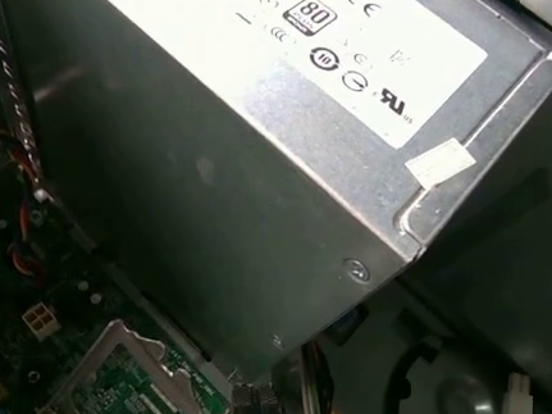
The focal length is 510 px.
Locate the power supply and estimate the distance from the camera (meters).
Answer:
(240, 118), 0.100 meters

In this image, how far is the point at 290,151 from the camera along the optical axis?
0.321ft

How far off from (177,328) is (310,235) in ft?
0.423

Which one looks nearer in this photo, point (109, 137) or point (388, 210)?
point (388, 210)

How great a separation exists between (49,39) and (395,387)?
0.203 metres

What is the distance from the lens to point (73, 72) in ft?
0.455

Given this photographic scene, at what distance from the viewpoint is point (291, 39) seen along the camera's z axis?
0.367 feet

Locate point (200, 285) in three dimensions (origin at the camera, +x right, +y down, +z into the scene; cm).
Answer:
(-2.6, 2.7, 17.4)

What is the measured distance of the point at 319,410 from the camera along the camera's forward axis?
0.656ft

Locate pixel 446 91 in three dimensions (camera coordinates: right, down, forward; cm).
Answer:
(3.7, -2.5, 11.6)

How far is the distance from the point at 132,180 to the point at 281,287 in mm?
61

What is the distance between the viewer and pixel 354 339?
9.65 inches

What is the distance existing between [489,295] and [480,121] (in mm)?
134

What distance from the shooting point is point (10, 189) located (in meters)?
0.209

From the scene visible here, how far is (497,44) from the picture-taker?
12.9 cm

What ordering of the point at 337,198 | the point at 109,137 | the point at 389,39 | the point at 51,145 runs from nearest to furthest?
the point at 337,198, the point at 389,39, the point at 109,137, the point at 51,145

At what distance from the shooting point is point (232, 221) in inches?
5.05

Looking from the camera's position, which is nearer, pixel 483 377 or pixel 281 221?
pixel 281 221
